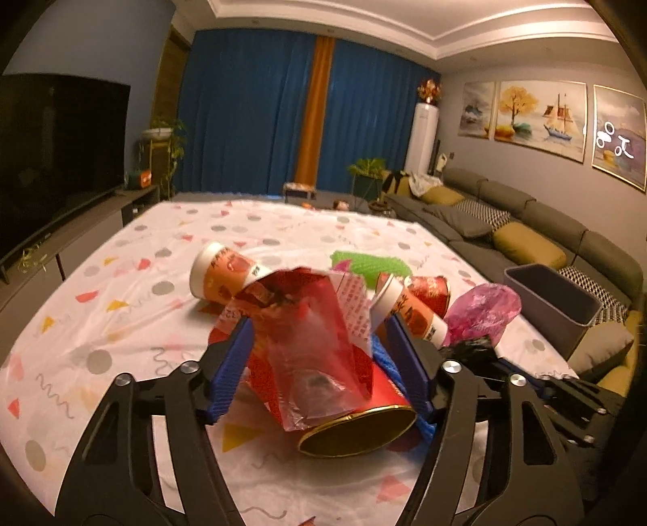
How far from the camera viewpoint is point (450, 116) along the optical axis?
2.698m

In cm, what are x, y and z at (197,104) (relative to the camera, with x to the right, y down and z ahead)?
(-162.2, -201.5, 247.3)

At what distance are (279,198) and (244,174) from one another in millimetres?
594

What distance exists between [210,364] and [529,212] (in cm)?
235.0

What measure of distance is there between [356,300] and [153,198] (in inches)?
87.08

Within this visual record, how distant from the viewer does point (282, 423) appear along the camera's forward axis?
12.0 cm

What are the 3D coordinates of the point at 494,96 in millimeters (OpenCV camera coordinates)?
(2020, -1880, 1850)

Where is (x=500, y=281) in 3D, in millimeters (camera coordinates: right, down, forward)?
(1027, 135, 1132)

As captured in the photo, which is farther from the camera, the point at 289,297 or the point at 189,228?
the point at 189,228

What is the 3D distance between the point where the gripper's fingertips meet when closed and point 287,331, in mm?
19

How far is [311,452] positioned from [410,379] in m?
0.109

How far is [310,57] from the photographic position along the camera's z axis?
96.34 inches

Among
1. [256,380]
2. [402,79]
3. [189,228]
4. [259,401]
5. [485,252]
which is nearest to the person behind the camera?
[256,380]

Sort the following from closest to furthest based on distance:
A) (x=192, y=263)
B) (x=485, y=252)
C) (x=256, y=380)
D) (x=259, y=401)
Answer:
(x=256, y=380) < (x=259, y=401) < (x=192, y=263) < (x=485, y=252)

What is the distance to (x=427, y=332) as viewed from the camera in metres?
0.205

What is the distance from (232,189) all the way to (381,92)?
8.153 feet

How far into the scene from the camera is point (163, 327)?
0.216m

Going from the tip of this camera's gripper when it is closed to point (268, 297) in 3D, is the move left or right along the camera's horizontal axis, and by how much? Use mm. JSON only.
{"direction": "left", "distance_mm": 29}

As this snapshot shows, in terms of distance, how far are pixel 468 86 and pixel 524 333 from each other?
348.5cm

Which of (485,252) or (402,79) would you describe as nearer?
(485,252)

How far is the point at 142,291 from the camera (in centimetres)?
25.6

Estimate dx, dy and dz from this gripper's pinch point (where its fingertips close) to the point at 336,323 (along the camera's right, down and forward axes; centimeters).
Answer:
(0.9, 0.1, -0.1)

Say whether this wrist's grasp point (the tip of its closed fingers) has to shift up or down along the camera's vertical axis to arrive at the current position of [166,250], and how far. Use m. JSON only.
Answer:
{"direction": "up", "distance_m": 0.047}

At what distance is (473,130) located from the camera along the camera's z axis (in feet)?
7.629

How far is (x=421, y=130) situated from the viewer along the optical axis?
9.391ft

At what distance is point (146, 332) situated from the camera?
202 millimetres
